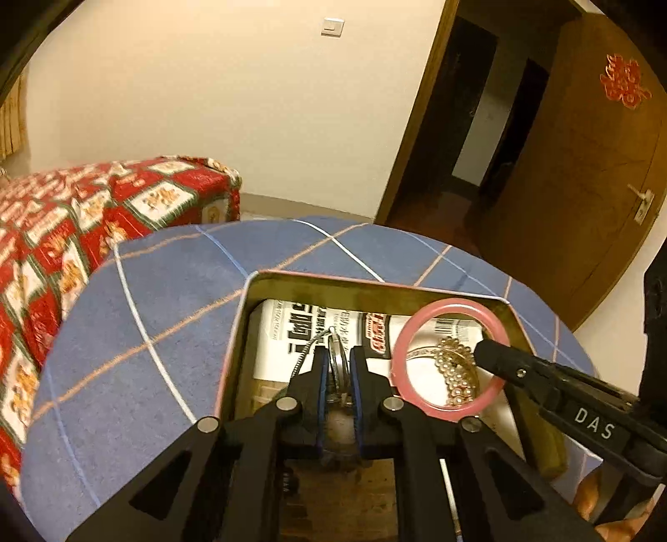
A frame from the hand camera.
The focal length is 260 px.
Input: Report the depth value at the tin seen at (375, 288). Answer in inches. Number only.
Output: 6.4
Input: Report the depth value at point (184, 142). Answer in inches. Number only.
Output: 40.2
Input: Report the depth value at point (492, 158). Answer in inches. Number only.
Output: 94.1
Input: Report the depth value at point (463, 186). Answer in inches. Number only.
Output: 106.8
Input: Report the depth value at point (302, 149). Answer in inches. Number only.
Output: 43.5
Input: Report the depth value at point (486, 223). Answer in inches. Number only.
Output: 61.8
